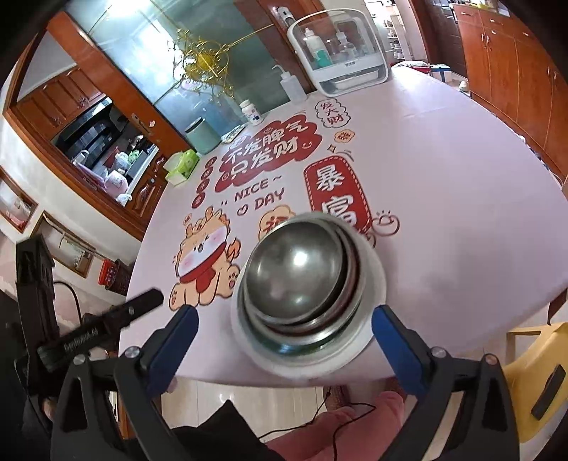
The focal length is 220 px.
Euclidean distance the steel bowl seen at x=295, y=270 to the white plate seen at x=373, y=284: 0.104 m
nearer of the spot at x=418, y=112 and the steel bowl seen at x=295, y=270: the steel bowl seen at x=295, y=270
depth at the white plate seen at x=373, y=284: 0.244 m
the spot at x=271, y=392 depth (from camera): 0.925 m
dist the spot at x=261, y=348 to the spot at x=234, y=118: 0.883 m
